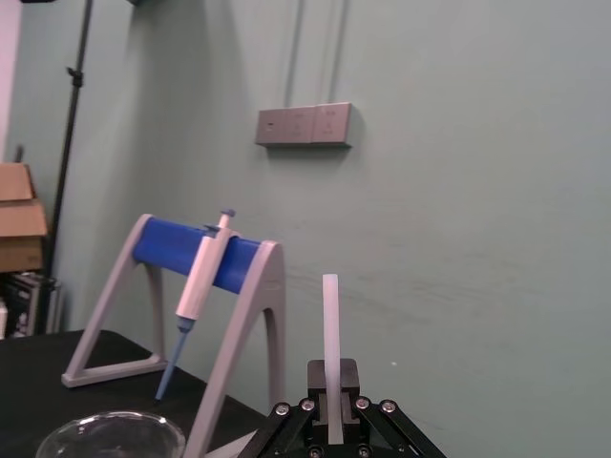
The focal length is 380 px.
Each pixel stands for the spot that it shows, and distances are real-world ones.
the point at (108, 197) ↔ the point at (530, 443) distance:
147.5 cm
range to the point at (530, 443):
59.2 cm
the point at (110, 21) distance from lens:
151.0 cm
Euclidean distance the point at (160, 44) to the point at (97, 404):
119.3 cm
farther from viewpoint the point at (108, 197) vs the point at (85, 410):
the point at (108, 197)
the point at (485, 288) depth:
64.6 cm
